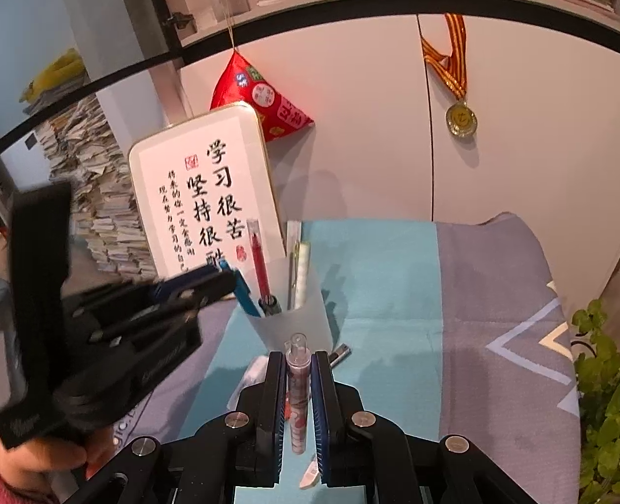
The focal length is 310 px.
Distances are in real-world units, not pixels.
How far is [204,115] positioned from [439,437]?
0.428 m

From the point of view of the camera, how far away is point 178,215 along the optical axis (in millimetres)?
373

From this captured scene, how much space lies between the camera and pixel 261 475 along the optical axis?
0.060 metres

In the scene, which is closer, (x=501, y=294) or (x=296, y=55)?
(x=501, y=294)

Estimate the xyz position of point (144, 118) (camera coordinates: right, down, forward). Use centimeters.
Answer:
(-39.2, -33.4, 61.2)

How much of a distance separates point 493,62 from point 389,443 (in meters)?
0.580

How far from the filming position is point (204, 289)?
0.185 meters

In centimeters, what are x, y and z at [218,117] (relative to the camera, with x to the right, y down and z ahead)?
(-10.9, -16.7, 33.7)

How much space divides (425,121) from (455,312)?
375 mm

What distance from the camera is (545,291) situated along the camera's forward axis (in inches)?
11.46

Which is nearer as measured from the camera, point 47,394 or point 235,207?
point 47,394

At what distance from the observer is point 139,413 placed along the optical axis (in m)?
0.280

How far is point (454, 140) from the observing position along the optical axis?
51.2cm

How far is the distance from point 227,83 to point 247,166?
10.45 inches

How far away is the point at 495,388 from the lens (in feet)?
0.753

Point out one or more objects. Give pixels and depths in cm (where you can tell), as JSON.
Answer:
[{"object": "cream pen", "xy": [303, 271], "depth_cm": 27.3}, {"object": "cloth", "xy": [389, 280], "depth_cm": 36.6}, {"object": "black pen", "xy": [271, 305], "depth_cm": 23.1}, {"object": "plaque", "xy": [206, 196], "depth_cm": 36.4}, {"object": "red pen", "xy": [260, 261], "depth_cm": 27.3}, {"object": "clear pen", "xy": [298, 389]}]

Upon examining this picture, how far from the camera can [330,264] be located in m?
0.410

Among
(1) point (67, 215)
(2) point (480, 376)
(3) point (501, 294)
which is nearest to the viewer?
(1) point (67, 215)
